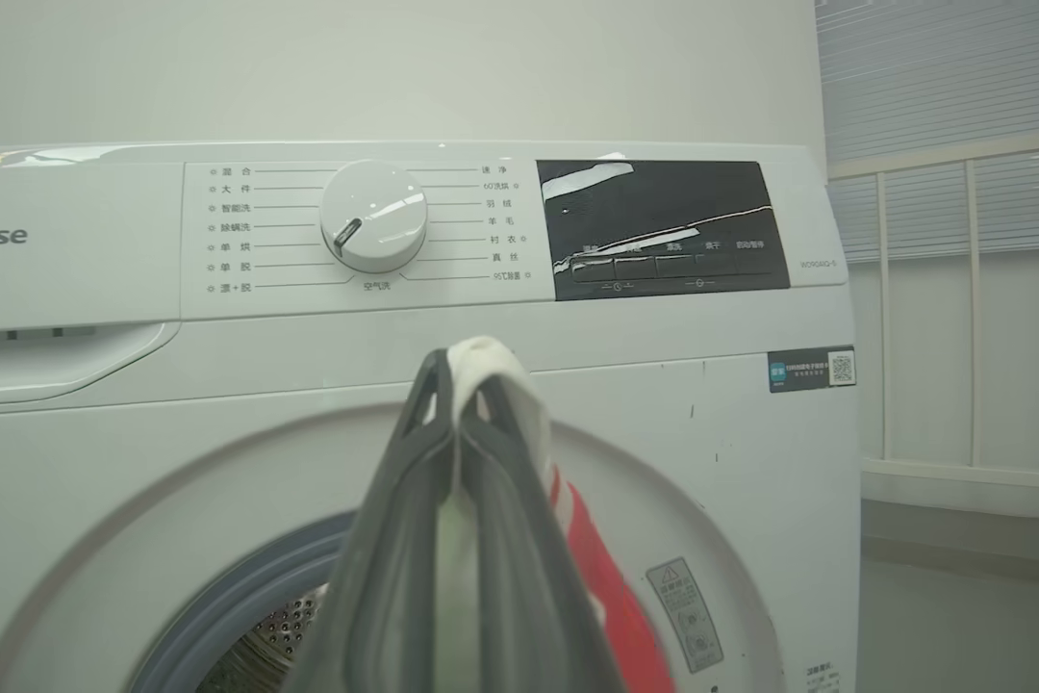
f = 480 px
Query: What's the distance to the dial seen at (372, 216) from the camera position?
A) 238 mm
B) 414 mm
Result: A)
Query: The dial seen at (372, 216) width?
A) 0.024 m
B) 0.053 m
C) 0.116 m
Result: B)
